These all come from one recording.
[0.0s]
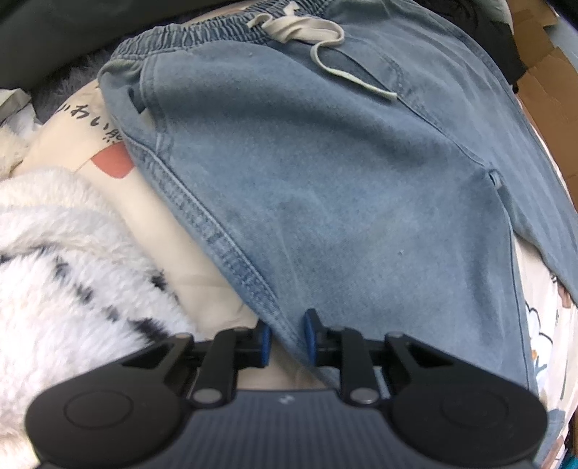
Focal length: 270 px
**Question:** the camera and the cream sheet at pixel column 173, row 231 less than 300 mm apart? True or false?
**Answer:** True.

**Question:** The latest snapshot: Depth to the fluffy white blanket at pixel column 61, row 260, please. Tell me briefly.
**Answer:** Maybe 89 mm.

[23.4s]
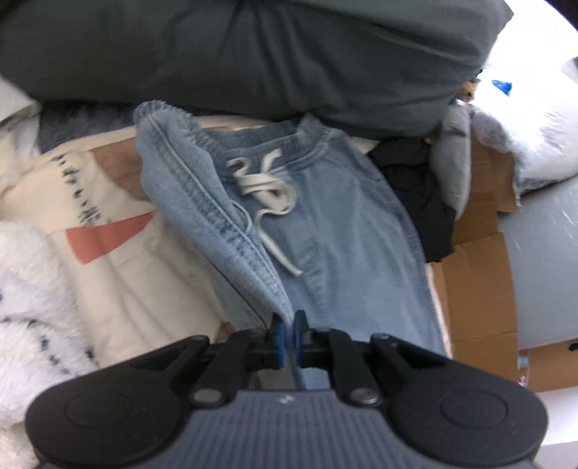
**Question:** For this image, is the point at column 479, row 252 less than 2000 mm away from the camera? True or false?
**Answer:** True.

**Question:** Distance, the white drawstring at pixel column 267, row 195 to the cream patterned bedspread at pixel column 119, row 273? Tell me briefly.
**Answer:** Approximately 198 mm.

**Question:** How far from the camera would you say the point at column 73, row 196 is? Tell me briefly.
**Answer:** The point at column 73, row 196 sits about 211 mm away.

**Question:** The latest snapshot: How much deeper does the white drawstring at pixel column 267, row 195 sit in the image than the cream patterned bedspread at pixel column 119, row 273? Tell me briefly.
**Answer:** 101 mm behind.

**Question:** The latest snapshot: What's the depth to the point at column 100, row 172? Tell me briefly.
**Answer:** I'd say 240 mm.

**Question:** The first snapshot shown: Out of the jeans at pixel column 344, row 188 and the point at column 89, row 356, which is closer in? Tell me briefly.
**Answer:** The point at column 89, row 356, I think.

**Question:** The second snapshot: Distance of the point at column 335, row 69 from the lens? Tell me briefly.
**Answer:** The depth is 317 mm.

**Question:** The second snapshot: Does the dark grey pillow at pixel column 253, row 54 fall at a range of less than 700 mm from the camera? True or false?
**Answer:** True.

